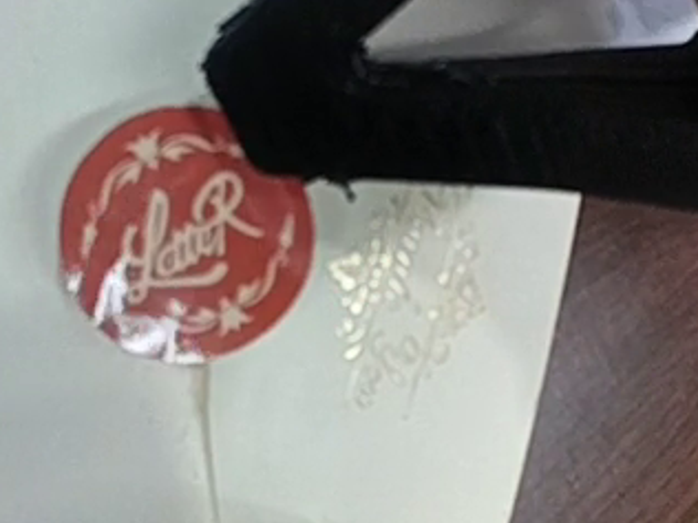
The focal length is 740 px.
Question: Work out how far the spot at pixel 387,122 is from the camera's viewpoint. Reply in plain English.
Answer: I'd say 7.3 cm.

Question: camera to the spot at pixel 392,296 distance pls
Reply in plain English.
Answer: 10.7 cm or so.

Question: Please tell me the depth of the spot at pixel 202,457 as seen from the camera. Reply in plain English.
Answer: About 9.7 cm.

